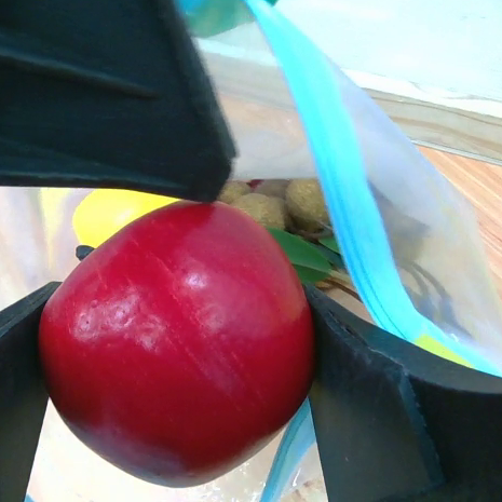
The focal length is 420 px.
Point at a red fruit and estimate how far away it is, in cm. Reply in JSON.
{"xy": [177, 331], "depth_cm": 9.5}
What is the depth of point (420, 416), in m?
0.067
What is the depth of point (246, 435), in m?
0.101
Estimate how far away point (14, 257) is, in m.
0.385
